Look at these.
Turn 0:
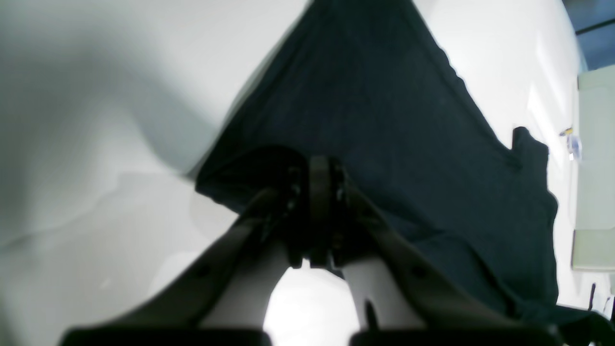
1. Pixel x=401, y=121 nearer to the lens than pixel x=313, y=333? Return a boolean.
False
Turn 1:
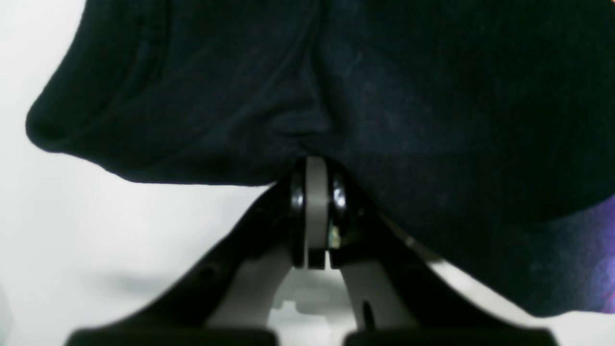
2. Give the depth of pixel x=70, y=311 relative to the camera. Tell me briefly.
Along the camera's viewing axis, pixel x=70, y=311 is 201 millimetres out.
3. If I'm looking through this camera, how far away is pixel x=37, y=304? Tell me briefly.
The camera is separated from pixel x=37, y=304 by 205 millimetres.
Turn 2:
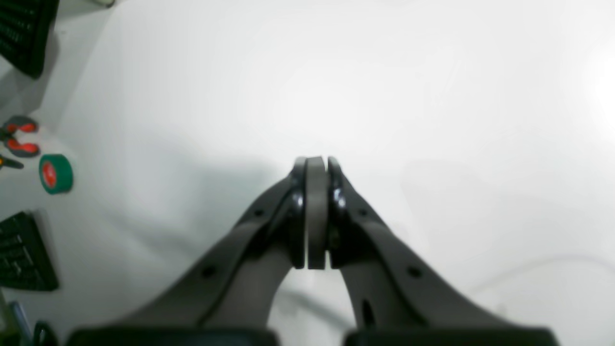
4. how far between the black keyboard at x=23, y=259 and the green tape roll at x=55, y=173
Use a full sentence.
The real-world distance between the black keyboard at x=23, y=259 and the green tape roll at x=55, y=173 is approximately 137 millimetres.
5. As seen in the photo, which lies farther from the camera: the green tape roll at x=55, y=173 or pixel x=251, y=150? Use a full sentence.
Of the green tape roll at x=55, y=173 and pixel x=251, y=150, the more distant from the viewpoint is the green tape roll at x=55, y=173.
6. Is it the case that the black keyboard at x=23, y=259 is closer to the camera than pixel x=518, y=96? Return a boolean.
False
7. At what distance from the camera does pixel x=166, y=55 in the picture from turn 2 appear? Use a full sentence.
The camera is separated from pixel x=166, y=55 in the picture from turn 2 by 245 millimetres.
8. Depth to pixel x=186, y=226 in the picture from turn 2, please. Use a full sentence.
The camera depth at pixel x=186, y=226 in the picture from turn 2 is 267 millimetres.
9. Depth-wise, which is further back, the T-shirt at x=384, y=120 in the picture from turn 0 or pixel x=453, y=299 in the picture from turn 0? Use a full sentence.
Comparing how far the T-shirt at x=384, y=120 in the picture from turn 0 and pixel x=453, y=299 in the picture from turn 0 are from the camera, the farther is the T-shirt at x=384, y=120 in the picture from turn 0.
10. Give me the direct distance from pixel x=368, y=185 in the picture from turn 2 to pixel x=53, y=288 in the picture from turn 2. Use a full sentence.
The Euclidean distance from pixel x=368, y=185 in the picture from turn 2 to pixel x=53, y=288 in the picture from turn 2 measures 443 millimetres.
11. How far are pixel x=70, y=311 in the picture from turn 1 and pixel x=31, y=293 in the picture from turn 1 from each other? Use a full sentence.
distance from pixel x=70, y=311 in the picture from turn 1 to pixel x=31, y=293 in the picture from turn 1 is roughly 36 millimetres
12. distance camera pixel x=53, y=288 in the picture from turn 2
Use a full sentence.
The range from the camera to pixel x=53, y=288 in the picture from turn 2 is 346 millimetres.
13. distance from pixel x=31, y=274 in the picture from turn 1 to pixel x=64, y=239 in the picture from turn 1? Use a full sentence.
As the crow flies, pixel x=31, y=274 in the picture from turn 1 to pixel x=64, y=239 in the picture from turn 1 is 51 millimetres.
